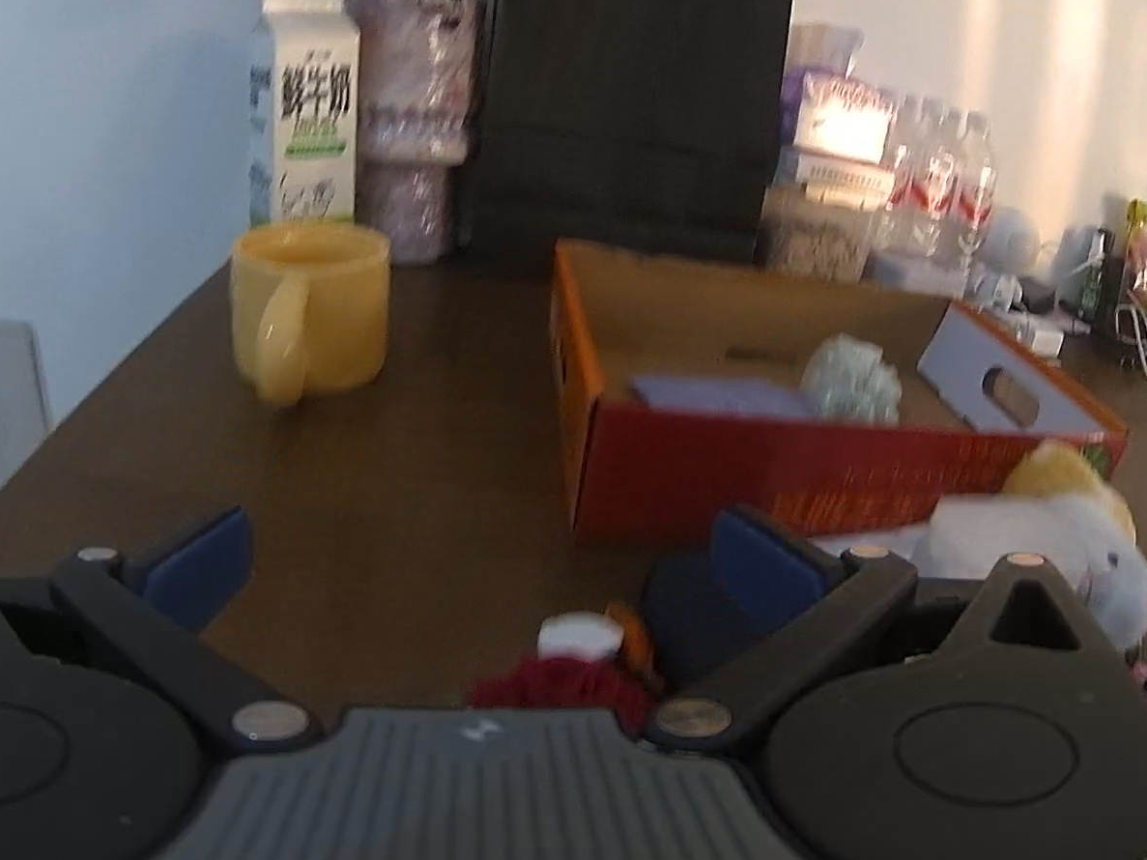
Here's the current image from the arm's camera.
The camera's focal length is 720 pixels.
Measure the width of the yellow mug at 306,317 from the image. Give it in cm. ~9 centimetres
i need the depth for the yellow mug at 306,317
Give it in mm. ~389 millimetres
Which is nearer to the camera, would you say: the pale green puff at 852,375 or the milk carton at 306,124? the pale green puff
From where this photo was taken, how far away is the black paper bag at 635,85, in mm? ~584 millimetres
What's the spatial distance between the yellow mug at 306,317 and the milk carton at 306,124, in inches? ~9 inches
